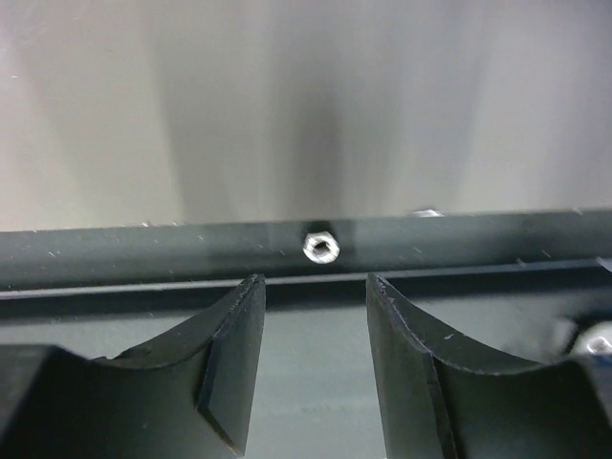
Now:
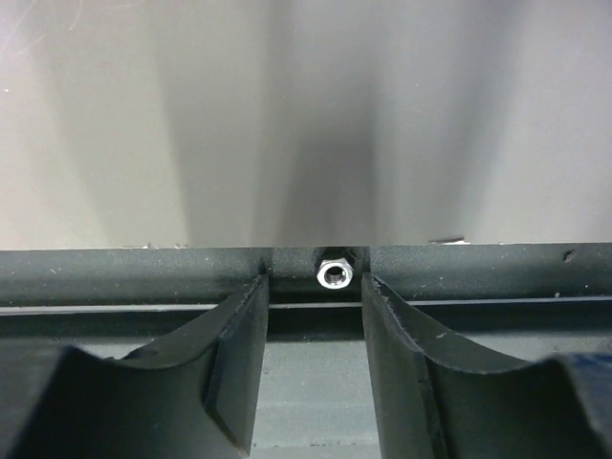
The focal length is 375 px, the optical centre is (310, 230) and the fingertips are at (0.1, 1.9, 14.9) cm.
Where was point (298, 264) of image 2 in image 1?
[286, 239]
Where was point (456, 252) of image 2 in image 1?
[430, 225]
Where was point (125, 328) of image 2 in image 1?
[124, 306]
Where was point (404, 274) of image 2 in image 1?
[384, 246]
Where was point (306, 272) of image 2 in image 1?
[294, 247]
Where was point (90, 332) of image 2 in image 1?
[91, 310]
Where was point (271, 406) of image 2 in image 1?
[263, 376]
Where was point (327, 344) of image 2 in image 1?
[316, 313]
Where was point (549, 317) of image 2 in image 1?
[513, 282]
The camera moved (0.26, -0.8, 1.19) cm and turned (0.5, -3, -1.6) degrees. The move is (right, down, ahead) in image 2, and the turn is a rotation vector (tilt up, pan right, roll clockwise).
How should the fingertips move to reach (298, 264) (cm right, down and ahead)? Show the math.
In image 1: (286, 239)
Lens distortion: small
Without the rotation = (286, 239) rotated by (-0.5, 3, 1.6) degrees = (305, 242)
Shift in y = 242 − 264 = -22 px
Pixels from centre = 242 − 230 = 12 px
Depth = (focal length × move down − pixels from centre × move ahead) / shift = (375 × (-0.8) − 12 × 1.19) / (-22) = (-300 − 14.28) / (-22) = -314.28 / (-22) = 14.3 cm
Right of the camera = (x − centre x) × depth / focal length = (298 − 310) × 14.3 / 375 = -0.5 cm
Down from the camera = (y − centre y) × depth / focal length = (264 − 230) × 14.3 / 375 = 1.3 cm
From the fingertips = (right, down, depth) − fingertips = (-0.5, 1.3, 14.3) − (0.1, 1.9, 14.9) = (-0.6, -0.6, -0.6) cm
Would the fingertips close on that exact spot? yes
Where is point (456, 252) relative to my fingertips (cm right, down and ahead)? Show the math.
In image 1: (430, 225)
Lens distortion: small
Without the rotation = (430, 225) rotated by (-0.5, 3, 1.6) degrees = (452, 232)
Shift in y = 232 − 252 = -20 px
Pixels from centre = 232 − 230 = 2 px
Depth = (focal length × move down − pixels from centre × move ahead) / shift = (375 × (-0.8) − 2 × 1.19) / (-20) = (-300 − 2.38) / (-20) = -302.38 / (-20) = 15.1 cm
Right of the camera = (x − centre x) × depth / focal length = (456 − 310) × 15.1 / 375 = 5.9 cm
Down from the camera = (y − centre y) × depth / focal length = (252 − 230) × 15.1 / 375 = 0.9 cm
From the fingertips = (right, down, depth) − fingertips = (5.9, 0.9, 15.1) − (0.1, 1.9, 14.9) = (5.8, -1.0, 0.2) cm
Would the fingertips close on that exact spot? no
